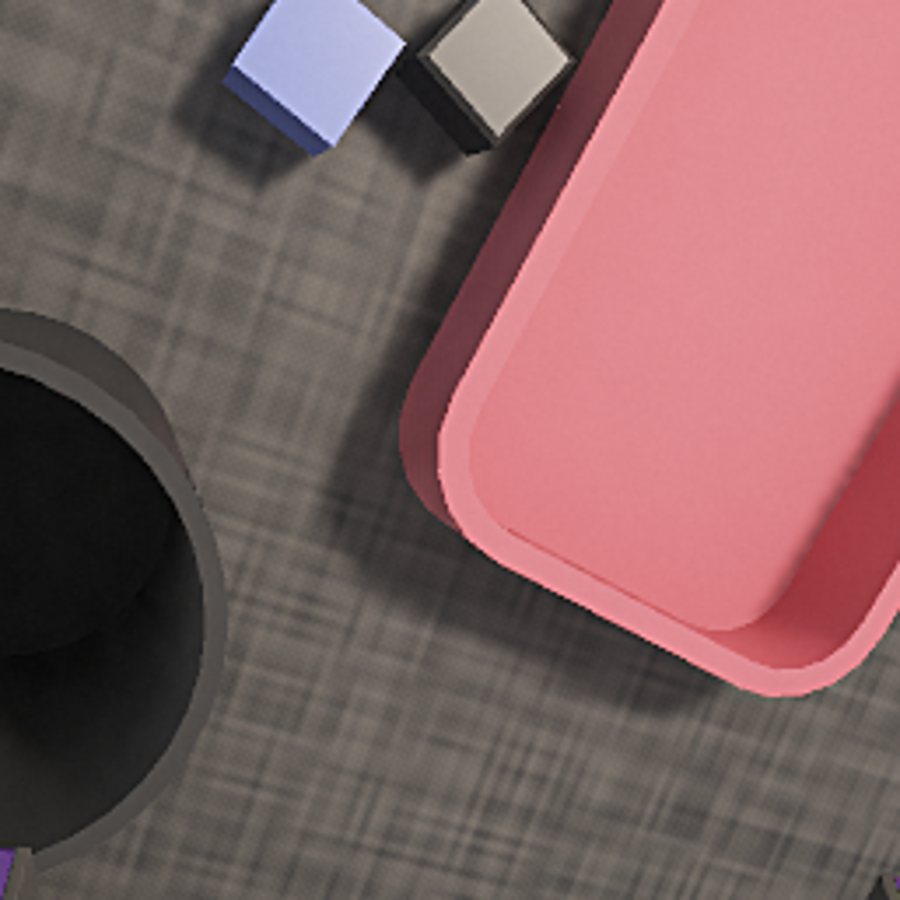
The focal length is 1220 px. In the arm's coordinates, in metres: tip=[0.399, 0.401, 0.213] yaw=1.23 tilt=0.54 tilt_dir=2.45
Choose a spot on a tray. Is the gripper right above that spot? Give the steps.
Tray: pixel (803, 267)
Where the gripper would land: (276, 564)
Offset right in the picture: about 0.115 m
Offset up in the picture: about 0.065 m
Picture right, in the arm's axes = (cos(yaw), sin(yaw)) = (cos(1.23), sin(1.23)) = (0.334, 0.942)
Picture up, in the arm's axes = (-sin(yaw), cos(yaw)) = (-0.942, 0.334)
Move = offset right * picture right + offset up * picture up = 0.115 * (0.334, 0.942) + 0.065 * (-0.942, 0.334) = (-0.023, 0.130) m
New position = tip + move = (0.399, 0.401) + (-0.023, 0.130) = (0.376, 0.531) m
Length of the move = sqrt((-0.023)^2 + 0.130^2) = 0.132 m
Lined up (within 0.02 m)? 0.132 >= 0.02, so no
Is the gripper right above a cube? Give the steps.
Cube: pixel (313, 61)
Where the gripper would land: (276, 564)
Offset right in the picture: about 0.003 m
Offset up in the picture: about 0.097 m
Picture right, in the arm's axes = (cos(yaw), sin(yaw)) = (cos(1.23), sin(1.23)) = (0.334, 0.942)
Picture up, in the arm's axes = (-sin(yaw), cos(yaw)) = (-0.942, 0.334)
Move = offset right * picture right + offset up * picture up = 0.003 * (0.334, 0.942) + 0.097 * (-0.942, 0.334) = (-0.090, 0.035) m
New position = tip + move = (0.399, 0.401) + (-0.090, 0.035) = (0.309, 0.436) m
Length of the move = sqrt((-0.090)^2 + 0.035^2) = 0.097 m
Lined up (within 0.02 m)? 0.097 >= 0.02, so no
